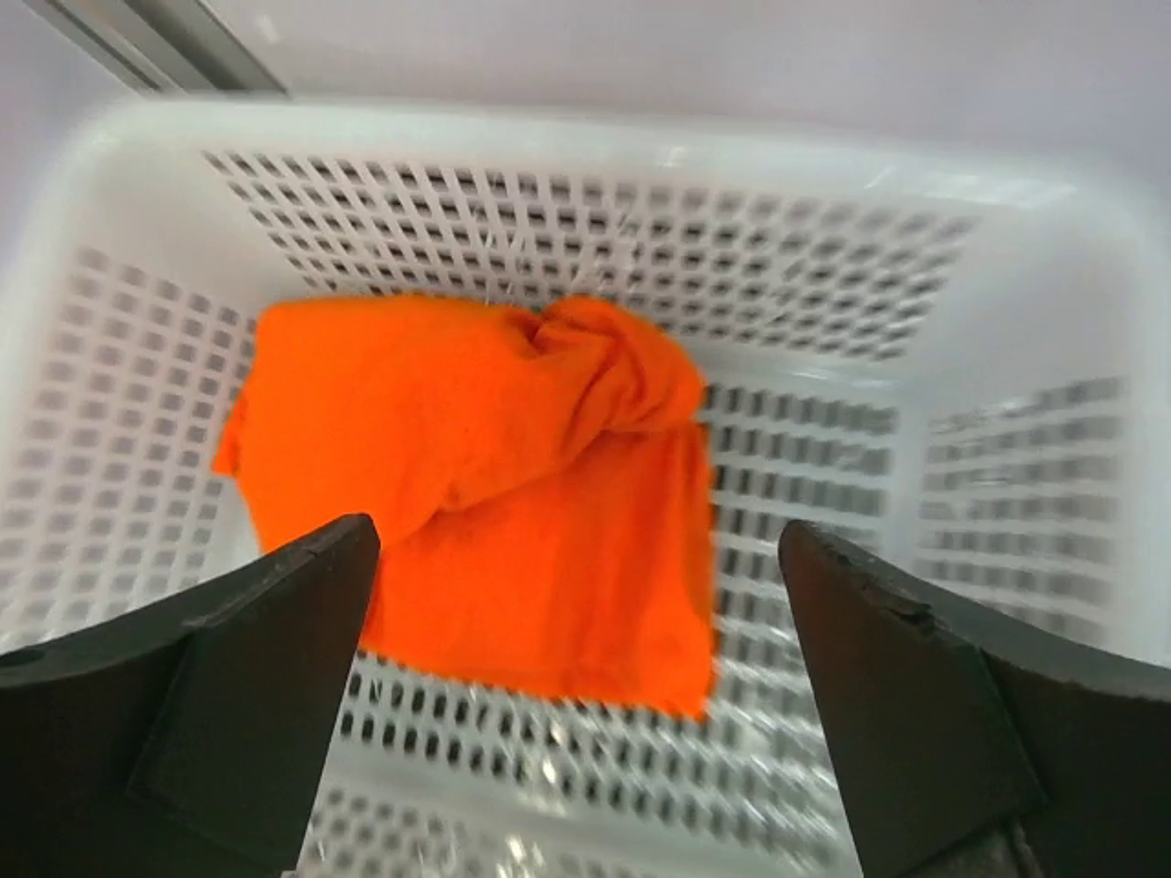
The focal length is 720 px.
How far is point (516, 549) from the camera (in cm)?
26.4
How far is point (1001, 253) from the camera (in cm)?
19.7
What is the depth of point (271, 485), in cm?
26.3
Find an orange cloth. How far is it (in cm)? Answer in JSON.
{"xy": [522, 452], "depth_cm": 24.1}
